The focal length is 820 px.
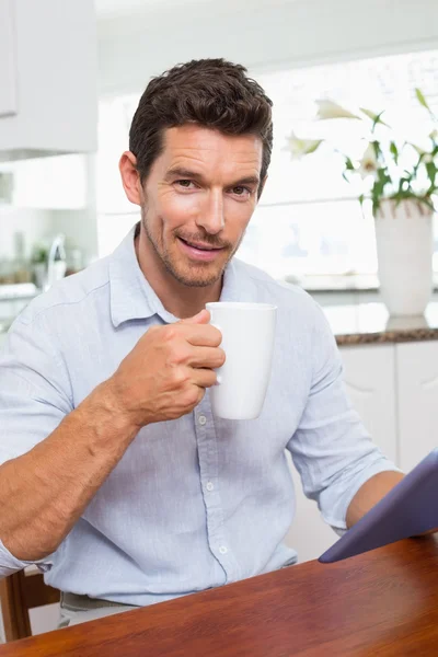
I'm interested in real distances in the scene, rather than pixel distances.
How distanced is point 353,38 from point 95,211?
8.24ft

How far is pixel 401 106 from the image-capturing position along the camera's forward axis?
5.45 meters

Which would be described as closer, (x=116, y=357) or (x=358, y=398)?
(x=116, y=357)

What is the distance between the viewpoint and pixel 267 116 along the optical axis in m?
1.19

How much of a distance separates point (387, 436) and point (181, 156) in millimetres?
1361

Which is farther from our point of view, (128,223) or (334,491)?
(128,223)

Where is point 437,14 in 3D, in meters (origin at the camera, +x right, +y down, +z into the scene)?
(1.46, -2.10, 5.49)

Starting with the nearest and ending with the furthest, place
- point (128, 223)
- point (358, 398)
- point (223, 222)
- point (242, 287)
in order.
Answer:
point (223, 222) < point (242, 287) < point (358, 398) < point (128, 223)

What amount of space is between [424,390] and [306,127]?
12.8ft

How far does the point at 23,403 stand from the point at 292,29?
5.43 metres

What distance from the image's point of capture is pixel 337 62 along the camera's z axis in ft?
18.9

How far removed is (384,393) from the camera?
2268 millimetres

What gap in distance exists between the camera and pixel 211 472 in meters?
1.19

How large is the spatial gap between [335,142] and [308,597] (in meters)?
5.17

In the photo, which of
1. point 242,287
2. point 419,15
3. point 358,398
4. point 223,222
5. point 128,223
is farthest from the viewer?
point 128,223

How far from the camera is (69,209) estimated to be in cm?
689

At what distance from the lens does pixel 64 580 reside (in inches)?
45.0

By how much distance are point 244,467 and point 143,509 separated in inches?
6.6

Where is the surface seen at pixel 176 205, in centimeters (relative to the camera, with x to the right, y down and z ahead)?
(-6, -17, 113)

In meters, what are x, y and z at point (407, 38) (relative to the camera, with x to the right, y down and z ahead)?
(1.27, -1.94, 5.52)

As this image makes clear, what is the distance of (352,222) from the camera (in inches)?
227

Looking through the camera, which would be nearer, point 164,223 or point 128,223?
point 164,223

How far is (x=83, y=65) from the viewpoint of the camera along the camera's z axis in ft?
5.55
